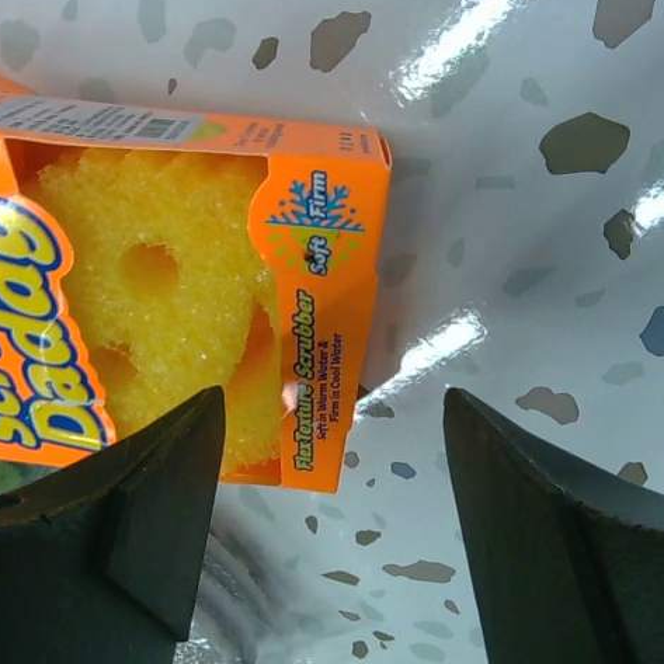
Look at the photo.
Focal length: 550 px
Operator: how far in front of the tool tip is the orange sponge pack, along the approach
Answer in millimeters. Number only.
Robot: 18
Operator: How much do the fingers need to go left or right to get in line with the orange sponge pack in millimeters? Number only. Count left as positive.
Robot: +59
